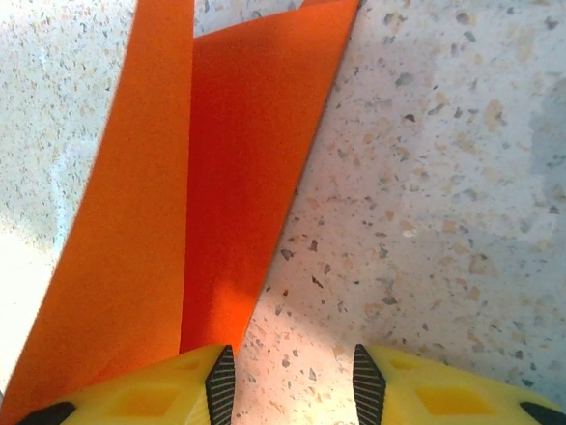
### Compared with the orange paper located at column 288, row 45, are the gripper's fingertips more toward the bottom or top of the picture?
Bottom.

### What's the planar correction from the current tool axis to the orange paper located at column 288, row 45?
Left by 0.002 meters; up by 0.070 meters.

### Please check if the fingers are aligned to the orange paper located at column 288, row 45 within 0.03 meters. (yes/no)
No.

